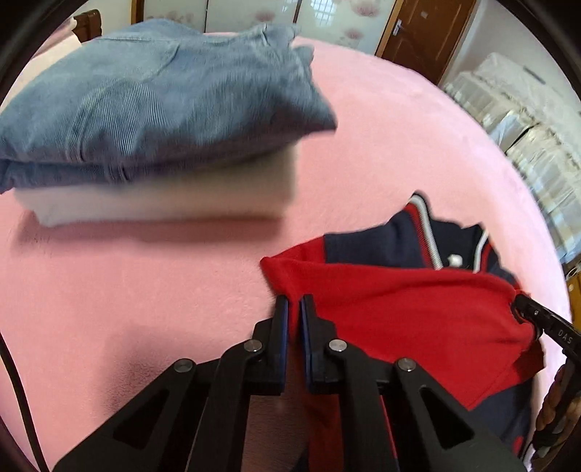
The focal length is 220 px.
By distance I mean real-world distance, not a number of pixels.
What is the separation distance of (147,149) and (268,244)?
0.09 meters

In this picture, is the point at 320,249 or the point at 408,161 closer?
the point at 320,249

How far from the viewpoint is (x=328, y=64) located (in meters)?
0.43

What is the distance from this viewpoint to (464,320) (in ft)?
0.36

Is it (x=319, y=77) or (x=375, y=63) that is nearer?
(x=319, y=77)

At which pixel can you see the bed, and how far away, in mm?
(399, 145), 239 mm

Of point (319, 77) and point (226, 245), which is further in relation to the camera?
point (319, 77)

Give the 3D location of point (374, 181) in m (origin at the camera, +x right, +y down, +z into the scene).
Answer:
(0.077, -0.060, 0.189)

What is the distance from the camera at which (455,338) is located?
0.10 m

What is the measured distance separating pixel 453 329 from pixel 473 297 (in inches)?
1.57

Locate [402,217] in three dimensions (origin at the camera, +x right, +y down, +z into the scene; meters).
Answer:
(0.077, -0.020, 0.140)

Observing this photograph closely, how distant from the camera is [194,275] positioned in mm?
116

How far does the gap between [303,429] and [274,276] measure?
8.6 centimetres

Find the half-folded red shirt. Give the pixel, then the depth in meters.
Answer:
(399, 309), 0.108 meters

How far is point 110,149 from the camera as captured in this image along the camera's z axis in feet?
0.21

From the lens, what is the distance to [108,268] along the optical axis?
0.349ft

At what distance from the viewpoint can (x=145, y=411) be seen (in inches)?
1.65

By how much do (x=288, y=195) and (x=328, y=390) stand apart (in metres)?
0.10

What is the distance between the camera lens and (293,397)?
0.09 meters
